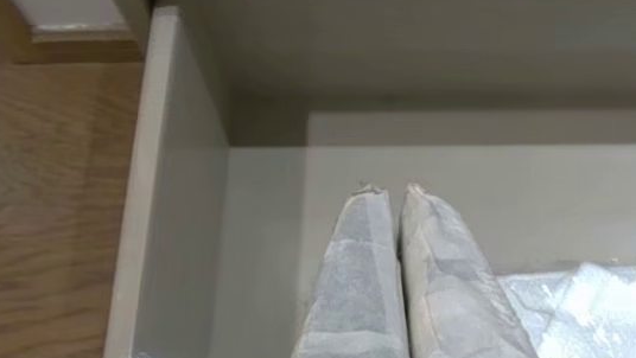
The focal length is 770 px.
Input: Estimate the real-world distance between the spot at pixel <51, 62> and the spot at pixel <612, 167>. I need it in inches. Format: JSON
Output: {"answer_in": 34}
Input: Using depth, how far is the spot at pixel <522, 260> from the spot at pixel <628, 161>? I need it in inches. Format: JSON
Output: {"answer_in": 4}
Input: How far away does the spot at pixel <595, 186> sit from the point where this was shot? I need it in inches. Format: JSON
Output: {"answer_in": 22}
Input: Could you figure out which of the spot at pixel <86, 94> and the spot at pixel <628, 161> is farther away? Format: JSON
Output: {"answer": "spot at pixel <86, 94>"}
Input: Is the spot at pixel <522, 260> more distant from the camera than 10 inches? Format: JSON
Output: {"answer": true}
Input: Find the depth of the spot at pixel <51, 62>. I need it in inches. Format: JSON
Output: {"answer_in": 46}
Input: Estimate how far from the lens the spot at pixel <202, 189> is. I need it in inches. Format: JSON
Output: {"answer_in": 21}
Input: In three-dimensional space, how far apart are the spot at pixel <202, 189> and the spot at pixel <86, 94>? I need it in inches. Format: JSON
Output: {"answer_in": 26}
